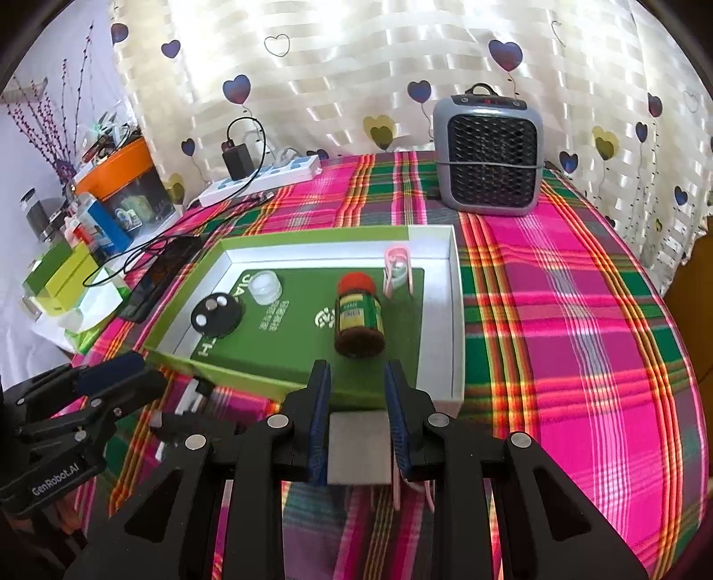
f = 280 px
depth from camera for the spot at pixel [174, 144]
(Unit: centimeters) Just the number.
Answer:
43.2
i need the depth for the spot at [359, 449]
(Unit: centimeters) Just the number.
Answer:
12.2
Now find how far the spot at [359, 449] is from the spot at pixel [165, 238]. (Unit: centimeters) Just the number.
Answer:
49.7
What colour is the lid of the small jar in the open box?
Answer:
The jar's lid is orange-red.
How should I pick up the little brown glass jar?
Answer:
Grip it gently around its sides.
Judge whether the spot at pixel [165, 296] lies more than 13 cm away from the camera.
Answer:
yes
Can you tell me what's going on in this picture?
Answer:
A black gripper reaches over a table with a bright plaid cloth, where an open box holds a few small items, with a small grey heater-like device, a power strip and assorted clutter behind it in front of a heart-patterned curtain.
